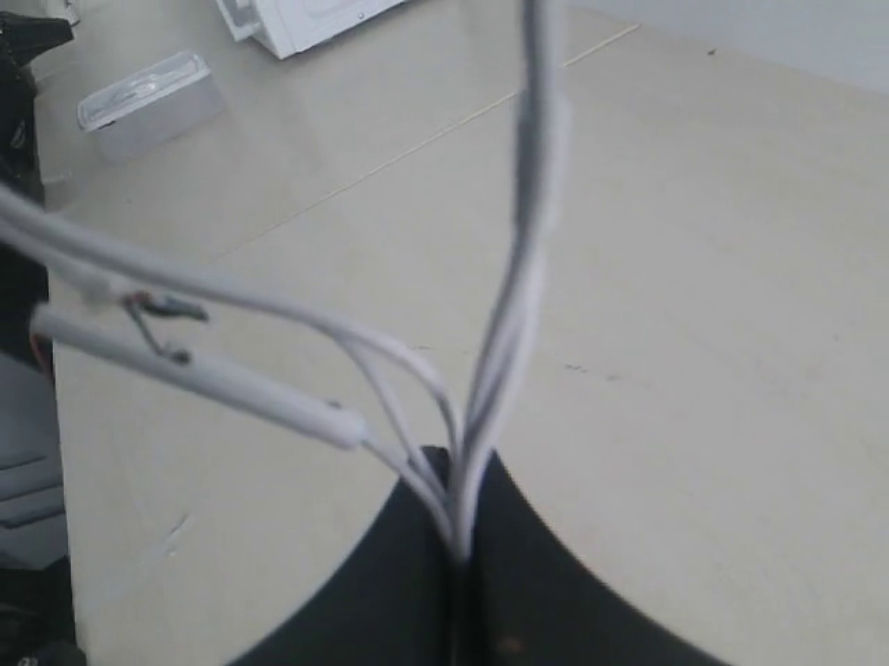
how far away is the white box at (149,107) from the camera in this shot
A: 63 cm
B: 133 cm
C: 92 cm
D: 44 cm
C: 92 cm
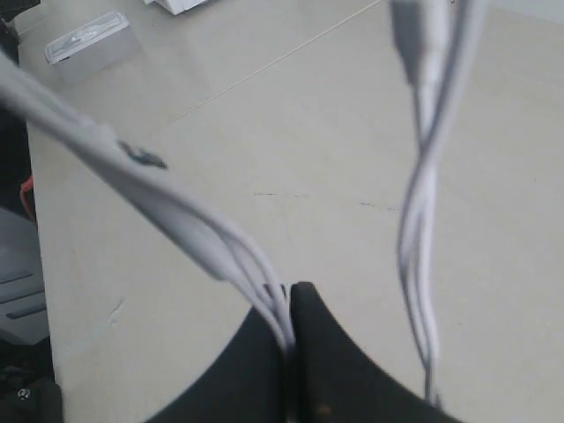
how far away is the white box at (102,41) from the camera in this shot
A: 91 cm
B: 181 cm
A: 91 cm
